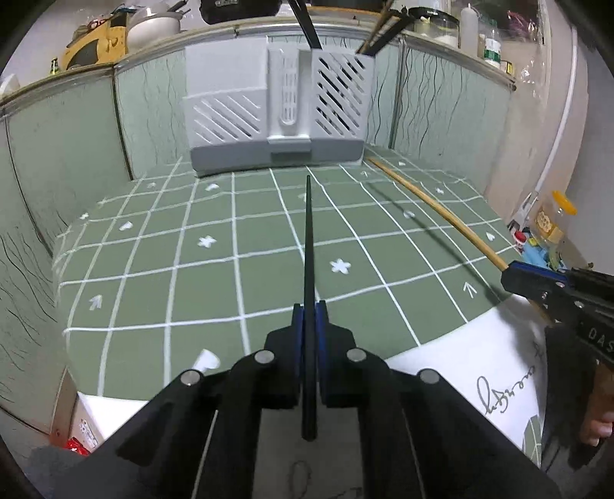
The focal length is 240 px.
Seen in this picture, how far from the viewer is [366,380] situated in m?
0.066

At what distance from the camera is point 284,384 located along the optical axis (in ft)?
0.223

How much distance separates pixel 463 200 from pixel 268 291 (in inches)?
11.42

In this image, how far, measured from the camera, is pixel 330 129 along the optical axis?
0.275 metres

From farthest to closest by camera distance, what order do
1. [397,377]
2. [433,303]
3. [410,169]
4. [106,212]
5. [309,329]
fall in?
1. [410,169]
2. [106,212]
3. [433,303]
4. [309,329]
5. [397,377]

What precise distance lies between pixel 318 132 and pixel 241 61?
0.453 feet

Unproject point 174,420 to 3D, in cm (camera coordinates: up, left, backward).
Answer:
(-4.6, 3.7, -4.5)

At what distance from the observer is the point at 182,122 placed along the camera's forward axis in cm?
56.2

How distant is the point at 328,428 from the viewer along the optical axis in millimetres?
88

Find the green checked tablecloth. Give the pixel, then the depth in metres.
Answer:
(161, 269), 0.156 metres

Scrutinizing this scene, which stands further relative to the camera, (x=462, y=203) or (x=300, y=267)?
(x=462, y=203)

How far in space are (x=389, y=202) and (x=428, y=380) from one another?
21.0 centimetres

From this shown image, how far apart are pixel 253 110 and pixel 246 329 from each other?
24.5 cm

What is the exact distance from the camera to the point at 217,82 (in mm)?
218

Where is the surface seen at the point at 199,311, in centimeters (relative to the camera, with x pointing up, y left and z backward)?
(-3.5, 6.7, -13.4)

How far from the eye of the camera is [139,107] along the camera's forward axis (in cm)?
50.1

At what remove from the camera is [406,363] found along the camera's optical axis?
11.3 cm

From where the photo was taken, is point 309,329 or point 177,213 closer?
point 309,329
